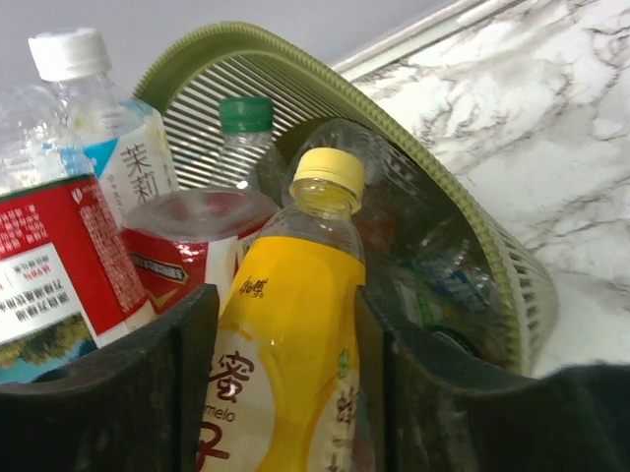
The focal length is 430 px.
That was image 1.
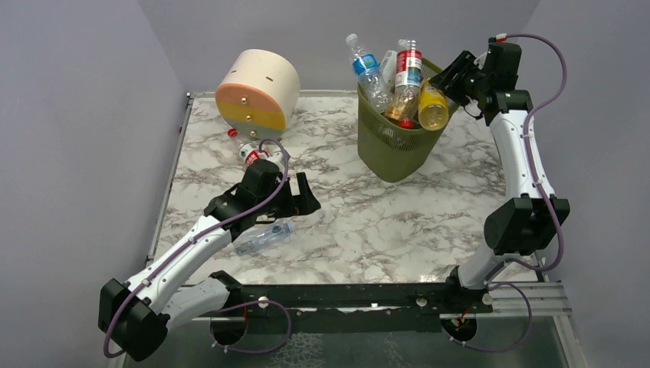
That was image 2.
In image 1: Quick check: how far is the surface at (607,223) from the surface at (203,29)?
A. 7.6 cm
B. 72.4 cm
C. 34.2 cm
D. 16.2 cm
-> C
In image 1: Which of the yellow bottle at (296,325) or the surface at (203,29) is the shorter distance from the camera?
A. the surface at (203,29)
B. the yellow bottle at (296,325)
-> B
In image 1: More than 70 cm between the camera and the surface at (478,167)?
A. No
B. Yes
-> A
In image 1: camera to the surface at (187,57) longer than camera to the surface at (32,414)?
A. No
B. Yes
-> B
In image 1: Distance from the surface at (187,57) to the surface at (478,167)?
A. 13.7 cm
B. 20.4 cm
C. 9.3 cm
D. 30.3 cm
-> D
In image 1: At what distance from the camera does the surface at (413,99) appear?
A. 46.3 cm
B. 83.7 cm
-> A
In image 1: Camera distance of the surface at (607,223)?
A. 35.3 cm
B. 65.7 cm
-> A
